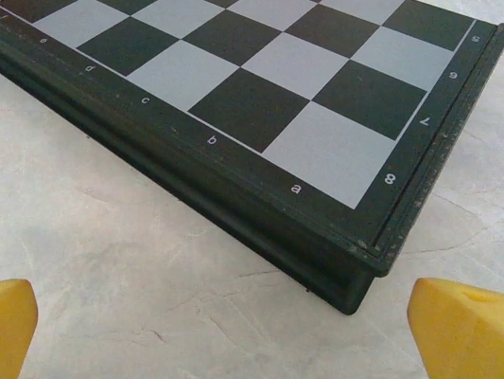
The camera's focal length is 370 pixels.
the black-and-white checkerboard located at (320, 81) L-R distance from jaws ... Right 4.8 cm.
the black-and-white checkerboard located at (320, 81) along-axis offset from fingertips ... 10.7 cm.
